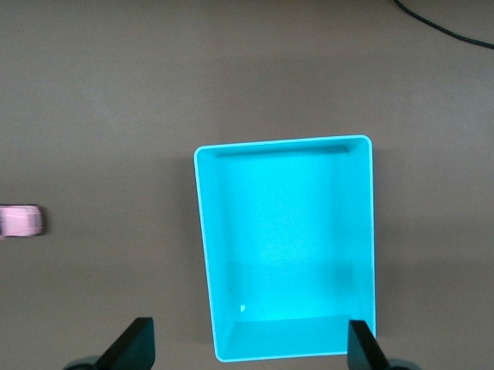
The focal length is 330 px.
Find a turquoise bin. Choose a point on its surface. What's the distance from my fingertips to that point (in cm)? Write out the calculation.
Where the fingertips would meet: at (254, 326), depth ≈ 16.4 cm
Turquoise bin: at (286, 205), depth ≈ 55.8 cm
Ahead = object depth − fingertip depth = 55.8 − 16.4 = 39.4 cm
Right of the fingertips ≈ 2.8 cm
Down from the fingertips ≈ -6.1 cm
Total distance = √(ahead² + right² + down²) = √(39.4² + 2.8² + (-6.1)²) = 40.0 cm
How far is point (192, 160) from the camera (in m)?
0.551
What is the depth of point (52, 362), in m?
0.605
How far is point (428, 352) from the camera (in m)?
0.600
